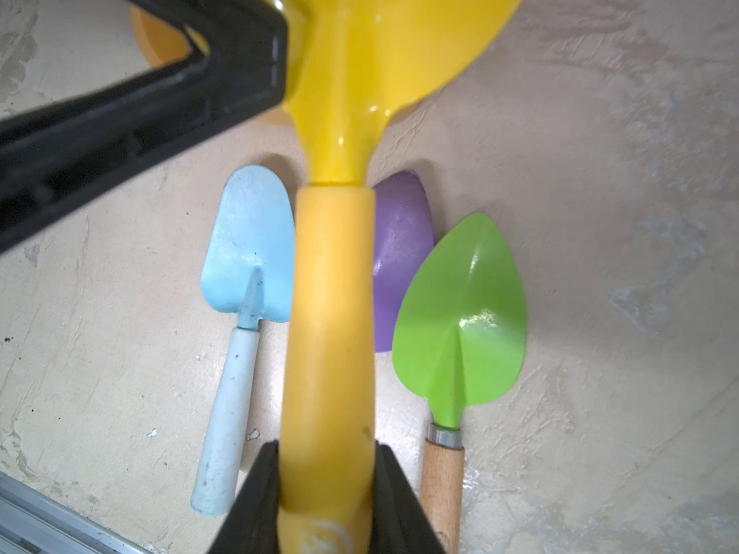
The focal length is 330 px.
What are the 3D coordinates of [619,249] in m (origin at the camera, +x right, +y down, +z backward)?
(0.134, -0.014, -0.203)

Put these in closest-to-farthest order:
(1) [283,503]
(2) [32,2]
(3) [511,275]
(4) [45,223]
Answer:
(4) [45,223] < (1) [283,503] < (3) [511,275] < (2) [32,2]

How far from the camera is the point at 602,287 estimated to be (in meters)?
0.204

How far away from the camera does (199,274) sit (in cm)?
22.6

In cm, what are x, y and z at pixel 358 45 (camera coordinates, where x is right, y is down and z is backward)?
(-0.3, -4.9, -7.6)

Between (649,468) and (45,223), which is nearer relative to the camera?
(45,223)

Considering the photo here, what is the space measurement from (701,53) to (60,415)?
1.555ft

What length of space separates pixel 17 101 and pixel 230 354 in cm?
27.5

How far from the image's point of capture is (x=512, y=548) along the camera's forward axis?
0.210 m

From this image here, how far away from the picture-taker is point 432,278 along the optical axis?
0.202 m

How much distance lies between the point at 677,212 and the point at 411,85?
0.190m

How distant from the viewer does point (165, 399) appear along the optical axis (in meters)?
0.231

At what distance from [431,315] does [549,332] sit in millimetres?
66

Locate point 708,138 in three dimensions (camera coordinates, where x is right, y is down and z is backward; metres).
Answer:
(0.172, -0.067, -0.198)

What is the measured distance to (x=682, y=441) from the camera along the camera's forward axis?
20.1 centimetres

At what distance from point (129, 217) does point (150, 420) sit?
0.473ft

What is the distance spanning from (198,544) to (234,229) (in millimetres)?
216

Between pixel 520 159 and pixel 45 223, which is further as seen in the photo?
pixel 520 159

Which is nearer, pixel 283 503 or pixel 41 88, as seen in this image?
pixel 283 503

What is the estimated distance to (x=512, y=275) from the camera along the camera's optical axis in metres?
0.198

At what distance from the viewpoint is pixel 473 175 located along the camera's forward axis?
20.9 cm

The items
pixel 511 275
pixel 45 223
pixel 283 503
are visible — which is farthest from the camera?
pixel 511 275

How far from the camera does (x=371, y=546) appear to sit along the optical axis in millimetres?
63
